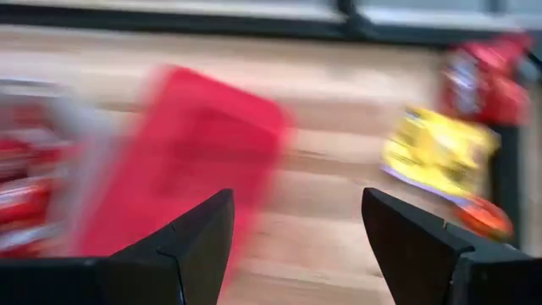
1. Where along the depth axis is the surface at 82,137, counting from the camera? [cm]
24.7
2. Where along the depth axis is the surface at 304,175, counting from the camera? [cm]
27.7
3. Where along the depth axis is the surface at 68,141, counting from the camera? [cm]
29.7
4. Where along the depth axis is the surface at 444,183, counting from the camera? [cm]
25.5
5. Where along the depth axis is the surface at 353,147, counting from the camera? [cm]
27.7
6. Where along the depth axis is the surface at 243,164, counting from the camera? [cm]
28.5
